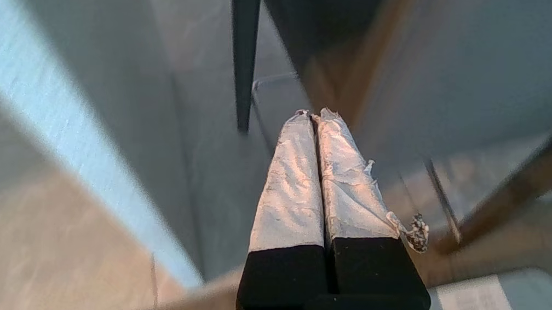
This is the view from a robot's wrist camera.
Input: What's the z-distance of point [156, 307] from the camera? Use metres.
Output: 0.705
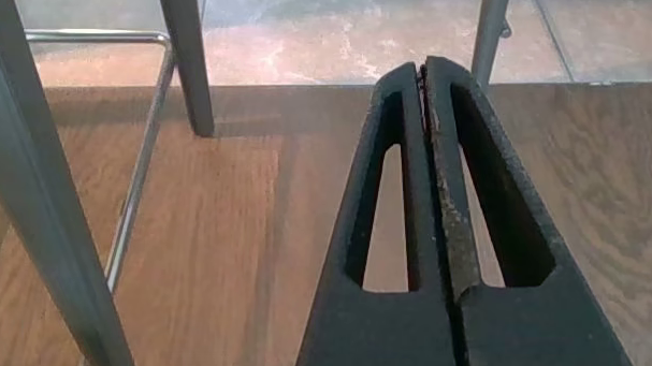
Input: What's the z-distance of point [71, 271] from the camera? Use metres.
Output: 0.503
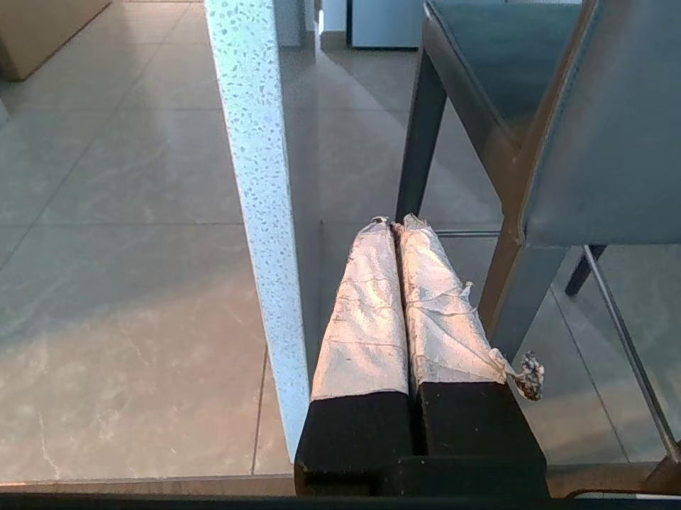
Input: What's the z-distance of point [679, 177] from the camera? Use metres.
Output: 0.270
